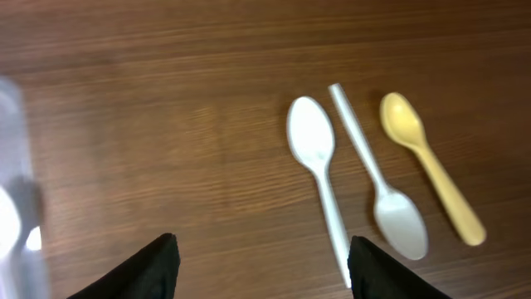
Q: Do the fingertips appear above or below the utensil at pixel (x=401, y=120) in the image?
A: Below
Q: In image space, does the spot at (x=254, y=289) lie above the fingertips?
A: No
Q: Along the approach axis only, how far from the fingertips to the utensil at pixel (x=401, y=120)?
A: Approximately 0.162 metres
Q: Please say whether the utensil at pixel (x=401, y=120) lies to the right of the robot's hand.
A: Yes
